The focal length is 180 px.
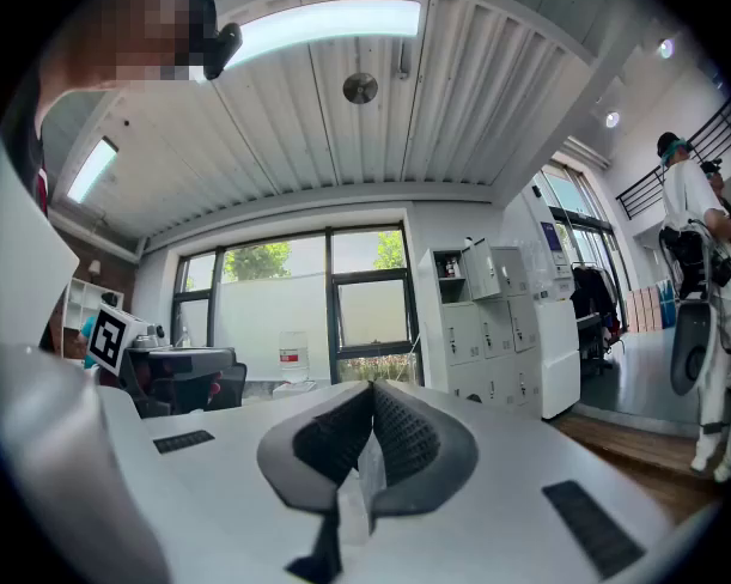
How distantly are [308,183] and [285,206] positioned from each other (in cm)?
40.1

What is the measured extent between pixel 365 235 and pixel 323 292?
0.97m

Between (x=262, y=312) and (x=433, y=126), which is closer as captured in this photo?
(x=433, y=126)

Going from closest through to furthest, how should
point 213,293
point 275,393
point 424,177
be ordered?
1. point 275,393
2. point 424,177
3. point 213,293

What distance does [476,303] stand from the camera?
1335 millimetres

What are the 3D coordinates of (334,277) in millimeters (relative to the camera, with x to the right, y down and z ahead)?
(-392, -187, 2266)

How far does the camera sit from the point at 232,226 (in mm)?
2158

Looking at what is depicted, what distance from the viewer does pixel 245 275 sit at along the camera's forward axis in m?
2.35

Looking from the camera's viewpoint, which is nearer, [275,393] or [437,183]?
[275,393]

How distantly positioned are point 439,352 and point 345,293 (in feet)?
4.37

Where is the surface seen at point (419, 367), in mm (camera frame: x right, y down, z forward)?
(650, 926, 2062)

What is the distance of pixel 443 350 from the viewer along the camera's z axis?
129.3 centimetres

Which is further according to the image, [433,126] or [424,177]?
[424,177]

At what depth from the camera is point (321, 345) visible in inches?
83.55

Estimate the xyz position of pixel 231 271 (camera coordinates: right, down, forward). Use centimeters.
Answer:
(-201.1, -31.2, 238.4)

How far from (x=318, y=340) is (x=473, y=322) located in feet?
5.51

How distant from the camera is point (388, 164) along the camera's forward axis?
183.7cm

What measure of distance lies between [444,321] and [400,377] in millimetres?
1161

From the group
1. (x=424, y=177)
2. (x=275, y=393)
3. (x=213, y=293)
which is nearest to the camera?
(x=275, y=393)

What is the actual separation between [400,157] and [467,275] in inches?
58.40

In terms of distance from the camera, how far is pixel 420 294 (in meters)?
1.85

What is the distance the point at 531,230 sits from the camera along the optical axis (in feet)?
6.89

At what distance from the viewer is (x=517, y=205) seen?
2210 millimetres
